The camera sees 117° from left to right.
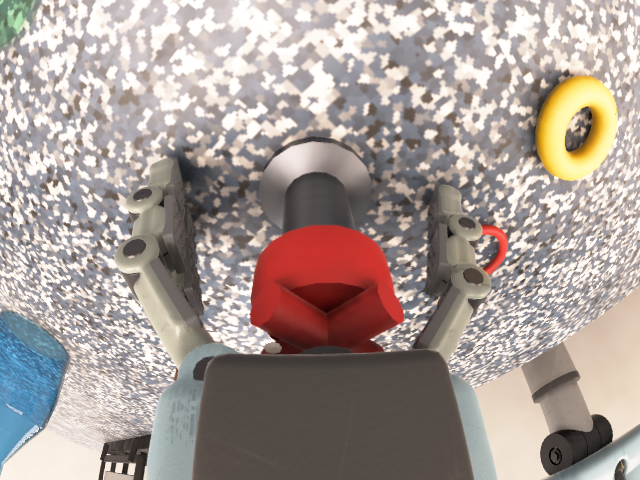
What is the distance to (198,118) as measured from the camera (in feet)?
0.391

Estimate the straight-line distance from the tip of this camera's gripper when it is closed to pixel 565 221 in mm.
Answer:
172

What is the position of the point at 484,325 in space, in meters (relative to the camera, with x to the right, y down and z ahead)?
(0.142, 0.074, 0.238)

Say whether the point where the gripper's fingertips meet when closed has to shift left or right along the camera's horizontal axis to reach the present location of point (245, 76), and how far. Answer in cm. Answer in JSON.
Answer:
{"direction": "left", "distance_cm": 2.5}

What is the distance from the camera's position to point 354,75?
112 millimetres

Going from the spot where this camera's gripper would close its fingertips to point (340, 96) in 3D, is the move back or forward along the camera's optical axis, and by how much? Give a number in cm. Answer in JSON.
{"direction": "back", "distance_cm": 2.7}

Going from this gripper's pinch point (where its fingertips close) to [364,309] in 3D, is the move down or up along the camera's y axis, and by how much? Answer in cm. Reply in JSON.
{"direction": "down", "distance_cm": 3.7}

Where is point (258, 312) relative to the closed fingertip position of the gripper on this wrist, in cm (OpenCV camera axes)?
(-1.0, 3.8, -7.1)

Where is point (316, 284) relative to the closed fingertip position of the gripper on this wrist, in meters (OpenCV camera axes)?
(0.004, 0.032, -0.067)

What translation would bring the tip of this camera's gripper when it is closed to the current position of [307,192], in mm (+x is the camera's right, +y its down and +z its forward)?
(0, 3, -27)

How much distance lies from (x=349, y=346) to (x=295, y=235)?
0.033 metres

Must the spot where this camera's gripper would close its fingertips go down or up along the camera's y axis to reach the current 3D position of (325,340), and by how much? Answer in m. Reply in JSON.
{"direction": "down", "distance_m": 0.046}

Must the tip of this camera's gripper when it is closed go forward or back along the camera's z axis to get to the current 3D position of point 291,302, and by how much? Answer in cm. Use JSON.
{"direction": "back", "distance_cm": 7.2}

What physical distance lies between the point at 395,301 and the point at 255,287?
0.125ft

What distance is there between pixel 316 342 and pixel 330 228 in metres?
0.031

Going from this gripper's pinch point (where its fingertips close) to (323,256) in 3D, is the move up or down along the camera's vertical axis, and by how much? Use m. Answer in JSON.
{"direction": "down", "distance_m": 0.025}

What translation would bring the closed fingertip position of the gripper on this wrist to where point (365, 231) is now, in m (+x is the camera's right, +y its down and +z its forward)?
(0.029, 0.016, 0.020)

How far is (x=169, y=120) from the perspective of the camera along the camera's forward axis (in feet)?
0.387

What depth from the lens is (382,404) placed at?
3.1 centimetres

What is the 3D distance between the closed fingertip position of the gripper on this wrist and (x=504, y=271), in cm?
14.9
